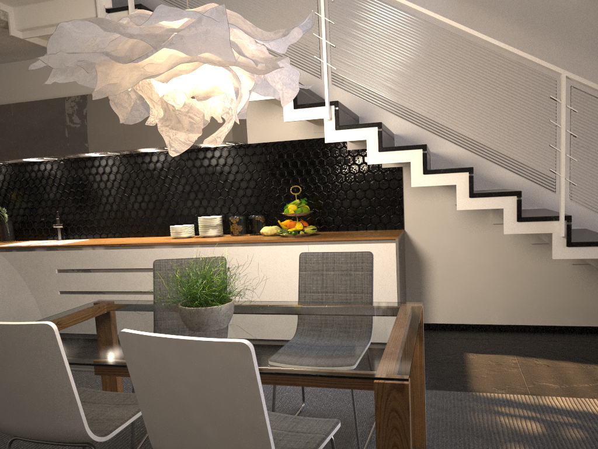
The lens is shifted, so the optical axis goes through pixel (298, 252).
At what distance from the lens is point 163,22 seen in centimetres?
199

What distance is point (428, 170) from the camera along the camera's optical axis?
3473 mm

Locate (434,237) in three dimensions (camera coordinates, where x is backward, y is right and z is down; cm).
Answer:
(-440, 115, -14)

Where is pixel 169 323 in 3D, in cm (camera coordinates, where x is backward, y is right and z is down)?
(-230, -58, 31)

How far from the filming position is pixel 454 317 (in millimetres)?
4443

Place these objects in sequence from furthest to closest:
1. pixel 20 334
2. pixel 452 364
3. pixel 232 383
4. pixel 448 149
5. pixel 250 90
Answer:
pixel 448 149, pixel 452 364, pixel 250 90, pixel 20 334, pixel 232 383

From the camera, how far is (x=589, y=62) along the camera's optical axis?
392cm

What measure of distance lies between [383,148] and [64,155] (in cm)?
313

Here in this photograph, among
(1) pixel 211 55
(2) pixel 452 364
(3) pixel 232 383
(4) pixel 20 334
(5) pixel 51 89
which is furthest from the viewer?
(5) pixel 51 89

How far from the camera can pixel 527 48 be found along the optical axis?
13.2 feet

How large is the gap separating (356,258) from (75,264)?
2.98m

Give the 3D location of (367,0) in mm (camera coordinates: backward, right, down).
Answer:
(-3395, 451, -1653)

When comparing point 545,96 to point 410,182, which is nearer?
point 545,96

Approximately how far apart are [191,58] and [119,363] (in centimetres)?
107

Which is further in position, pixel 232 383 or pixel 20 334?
pixel 20 334

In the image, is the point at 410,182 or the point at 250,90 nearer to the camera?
the point at 250,90

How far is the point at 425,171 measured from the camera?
3479mm

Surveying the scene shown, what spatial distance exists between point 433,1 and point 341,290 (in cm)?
271

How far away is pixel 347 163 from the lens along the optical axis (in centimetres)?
450

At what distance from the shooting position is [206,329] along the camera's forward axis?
2.13 metres

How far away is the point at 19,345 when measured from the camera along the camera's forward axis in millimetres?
1612

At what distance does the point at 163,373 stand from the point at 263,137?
3.57m

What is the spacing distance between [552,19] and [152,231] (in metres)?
3.91
